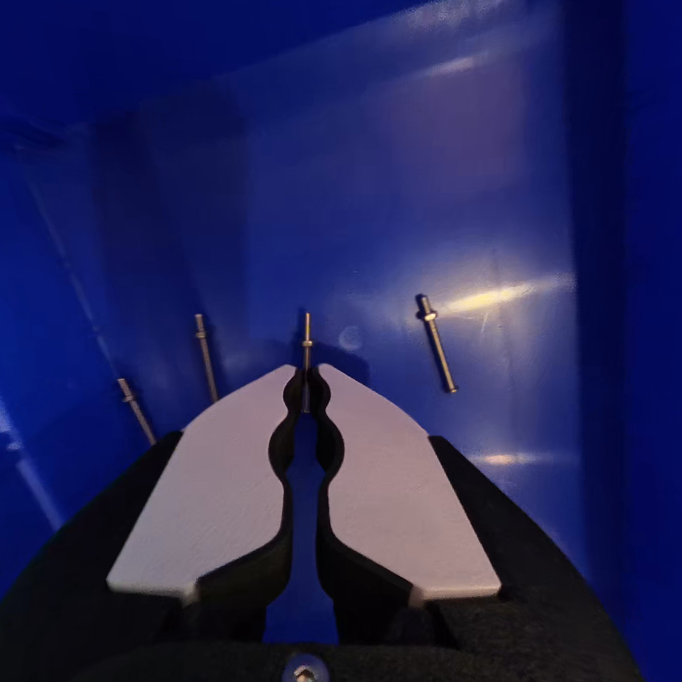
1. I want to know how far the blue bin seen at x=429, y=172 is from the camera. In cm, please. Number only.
13.9
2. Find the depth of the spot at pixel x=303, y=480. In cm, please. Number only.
16.2
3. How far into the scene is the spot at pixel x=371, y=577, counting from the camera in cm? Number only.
6.2
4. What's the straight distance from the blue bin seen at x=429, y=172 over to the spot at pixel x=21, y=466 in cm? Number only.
15.0
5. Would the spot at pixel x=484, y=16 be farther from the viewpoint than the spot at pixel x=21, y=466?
Yes
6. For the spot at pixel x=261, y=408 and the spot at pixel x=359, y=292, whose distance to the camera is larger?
spot at pixel x=359, y=292
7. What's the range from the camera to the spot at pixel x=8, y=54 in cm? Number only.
9.5
